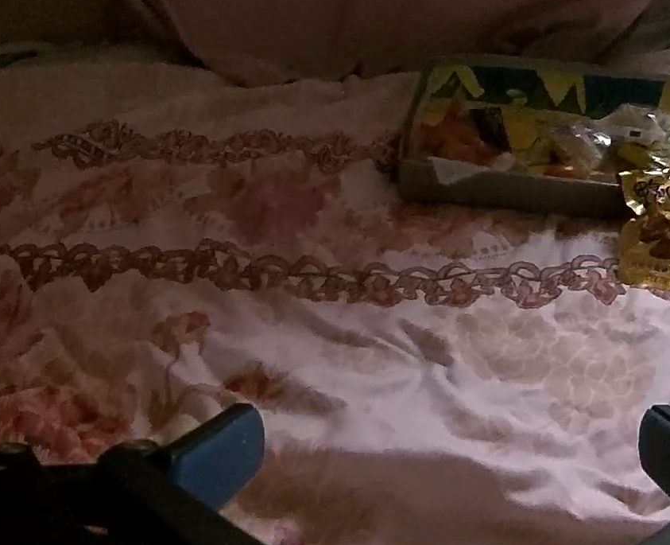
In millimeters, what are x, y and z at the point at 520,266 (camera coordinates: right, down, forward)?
(124, -4, 383)

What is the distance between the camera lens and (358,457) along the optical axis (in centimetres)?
22.9

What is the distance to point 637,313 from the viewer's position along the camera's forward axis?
13.14 inches

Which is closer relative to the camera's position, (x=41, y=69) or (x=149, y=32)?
(x=41, y=69)

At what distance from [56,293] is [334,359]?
0.192 metres

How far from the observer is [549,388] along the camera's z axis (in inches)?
11.41

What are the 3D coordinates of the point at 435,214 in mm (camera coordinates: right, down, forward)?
(76, -44, 442)

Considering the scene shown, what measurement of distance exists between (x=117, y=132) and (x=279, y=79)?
0.207 m

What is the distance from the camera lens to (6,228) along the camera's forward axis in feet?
1.364

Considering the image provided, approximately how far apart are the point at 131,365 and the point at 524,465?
0.201m

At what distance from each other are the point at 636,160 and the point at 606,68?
0.718 feet

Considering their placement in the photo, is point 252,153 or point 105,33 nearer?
point 252,153

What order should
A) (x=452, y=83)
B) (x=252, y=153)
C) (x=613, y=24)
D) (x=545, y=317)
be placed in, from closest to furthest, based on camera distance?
(x=545, y=317)
(x=252, y=153)
(x=452, y=83)
(x=613, y=24)

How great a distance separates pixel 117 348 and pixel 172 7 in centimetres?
50.5

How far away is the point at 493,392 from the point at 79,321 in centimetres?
24.1

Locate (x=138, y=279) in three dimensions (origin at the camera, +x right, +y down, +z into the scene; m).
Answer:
(-0.127, 0.005, 0.364)

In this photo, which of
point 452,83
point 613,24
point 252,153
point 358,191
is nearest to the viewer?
point 358,191

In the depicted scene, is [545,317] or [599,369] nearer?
[599,369]

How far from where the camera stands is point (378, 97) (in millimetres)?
598

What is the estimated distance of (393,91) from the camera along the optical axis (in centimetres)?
60.9

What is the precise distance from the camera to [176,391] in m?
0.273

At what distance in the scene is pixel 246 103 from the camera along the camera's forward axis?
1.900ft

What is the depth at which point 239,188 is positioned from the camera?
443mm
